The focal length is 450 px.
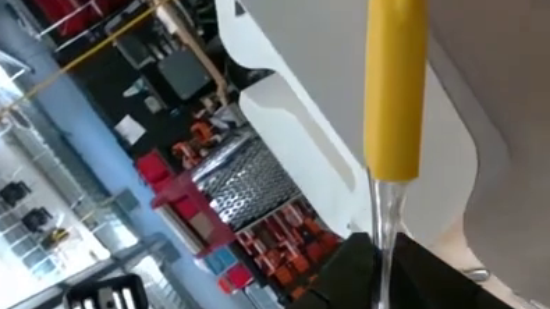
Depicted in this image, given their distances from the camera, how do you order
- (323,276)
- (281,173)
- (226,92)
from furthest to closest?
(226,92)
(281,173)
(323,276)

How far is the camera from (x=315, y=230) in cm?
266.6

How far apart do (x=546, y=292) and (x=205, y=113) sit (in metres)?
2.292

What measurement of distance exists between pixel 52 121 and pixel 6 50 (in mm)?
675

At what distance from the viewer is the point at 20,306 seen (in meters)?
2.382

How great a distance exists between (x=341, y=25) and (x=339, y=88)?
0.033 m

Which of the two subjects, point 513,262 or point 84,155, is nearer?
point 513,262

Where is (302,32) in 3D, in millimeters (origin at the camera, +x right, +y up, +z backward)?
(15, 61, -229)

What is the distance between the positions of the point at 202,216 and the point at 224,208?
32mm

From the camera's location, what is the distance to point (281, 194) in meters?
0.649

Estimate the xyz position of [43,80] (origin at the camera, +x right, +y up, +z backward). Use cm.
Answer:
(-200.3, 64.7, -423.9)

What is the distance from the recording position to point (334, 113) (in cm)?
22.9

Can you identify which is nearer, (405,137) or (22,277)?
(405,137)

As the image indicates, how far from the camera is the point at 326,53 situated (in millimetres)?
231

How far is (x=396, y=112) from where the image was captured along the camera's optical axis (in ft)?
0.276

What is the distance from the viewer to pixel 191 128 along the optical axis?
2.379 m

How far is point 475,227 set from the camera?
16.6 cm
